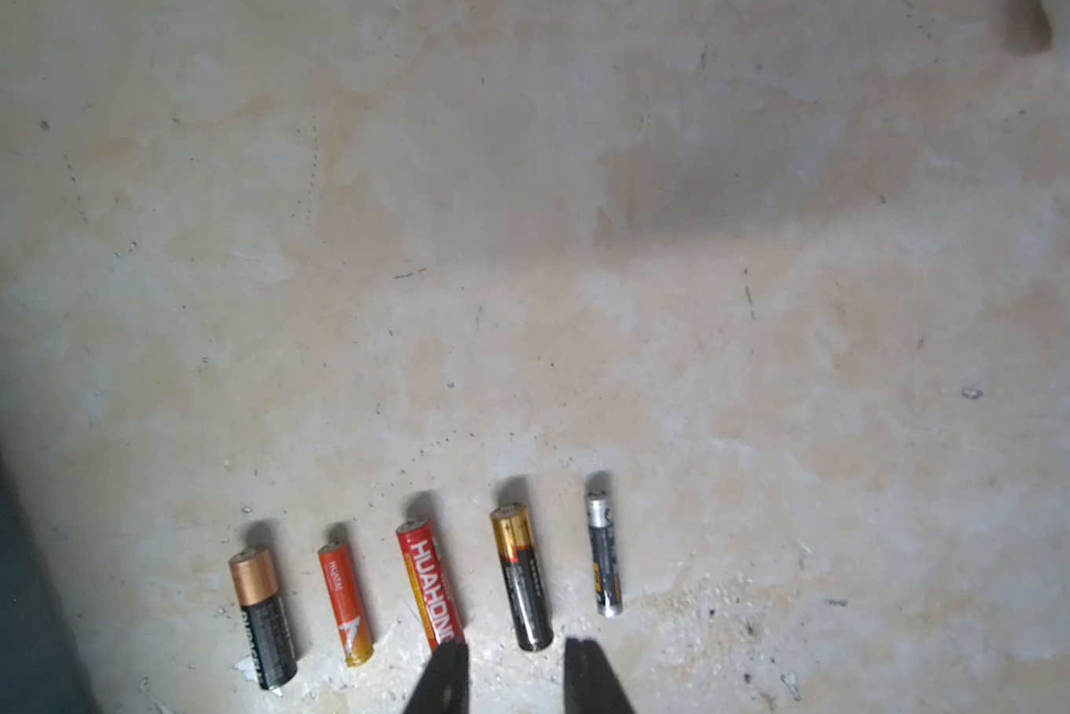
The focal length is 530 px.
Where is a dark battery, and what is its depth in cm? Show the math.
Position in the image: (511, 516)
Edge pixels: (507, 505), (538, 649)
Apparent span = √((538 - 507)² + (649 - 505)²) = 147 px
Actual span ≈ 5.0 cm
Depth = focal length × actual span / apparent span = 530 × 5.0 / 147 = 18.0 cm
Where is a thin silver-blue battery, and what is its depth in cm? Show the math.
Position in the image: (599, 507)
Edge pixels: (597, 492), (611, 616)
Apparent span = √((611 - 597)² + (616 - 492)²) = 125 px
Actual span ≈ 4.4 cm
Depth = focal length × actual span / apparent span = 530 × 4.4 / 125 = 18.7 cm
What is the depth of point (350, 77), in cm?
18.9
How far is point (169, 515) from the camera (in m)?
0.205
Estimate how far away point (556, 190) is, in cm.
19.0
